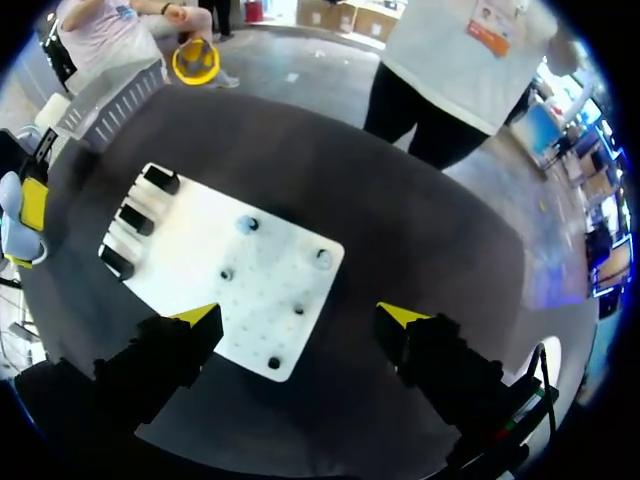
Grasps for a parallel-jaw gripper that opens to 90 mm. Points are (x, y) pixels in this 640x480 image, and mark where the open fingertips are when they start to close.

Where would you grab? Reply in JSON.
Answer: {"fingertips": [[237, 216], [261, 237]]}

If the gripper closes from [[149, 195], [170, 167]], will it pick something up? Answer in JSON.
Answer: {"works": true}

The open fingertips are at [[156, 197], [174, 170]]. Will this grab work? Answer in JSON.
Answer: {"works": true}

